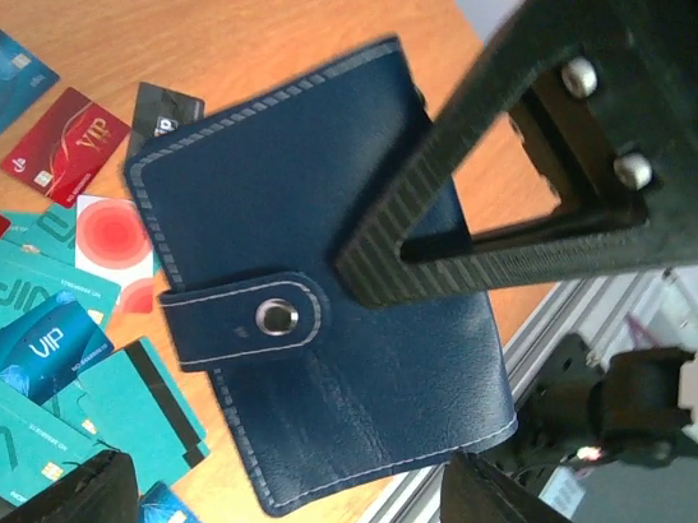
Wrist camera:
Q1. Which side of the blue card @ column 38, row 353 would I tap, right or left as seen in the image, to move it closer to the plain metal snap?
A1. left

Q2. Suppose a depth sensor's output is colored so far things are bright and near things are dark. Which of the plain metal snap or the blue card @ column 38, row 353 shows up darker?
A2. the plain metal snap

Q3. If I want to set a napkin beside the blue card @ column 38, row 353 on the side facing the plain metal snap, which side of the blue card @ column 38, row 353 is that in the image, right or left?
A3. right

